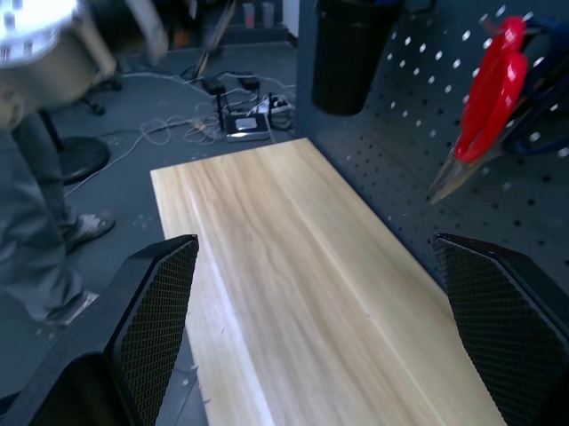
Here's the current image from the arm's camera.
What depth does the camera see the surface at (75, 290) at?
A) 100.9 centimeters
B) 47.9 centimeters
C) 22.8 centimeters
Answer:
A
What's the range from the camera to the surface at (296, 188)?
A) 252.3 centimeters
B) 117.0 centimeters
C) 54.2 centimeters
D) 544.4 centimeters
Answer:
C
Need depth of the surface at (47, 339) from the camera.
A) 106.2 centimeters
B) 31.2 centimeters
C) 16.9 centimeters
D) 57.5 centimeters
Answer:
A
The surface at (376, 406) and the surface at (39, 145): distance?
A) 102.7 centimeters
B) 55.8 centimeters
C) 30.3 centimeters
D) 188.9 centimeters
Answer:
A
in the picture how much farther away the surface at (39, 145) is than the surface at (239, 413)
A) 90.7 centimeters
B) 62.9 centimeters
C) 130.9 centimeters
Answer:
B
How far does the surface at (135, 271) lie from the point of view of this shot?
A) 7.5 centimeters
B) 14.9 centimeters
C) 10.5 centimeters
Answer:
A
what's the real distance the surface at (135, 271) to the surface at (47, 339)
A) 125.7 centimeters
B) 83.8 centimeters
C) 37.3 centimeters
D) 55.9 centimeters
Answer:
A
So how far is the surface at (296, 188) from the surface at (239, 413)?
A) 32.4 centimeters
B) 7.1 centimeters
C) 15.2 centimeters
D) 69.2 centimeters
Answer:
A
